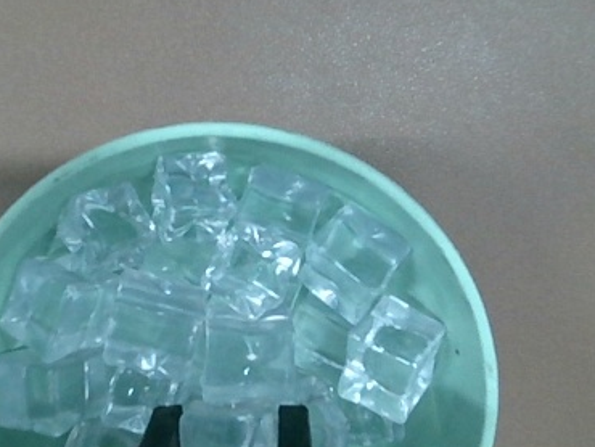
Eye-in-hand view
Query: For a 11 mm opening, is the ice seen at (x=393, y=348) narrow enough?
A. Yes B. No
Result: B.
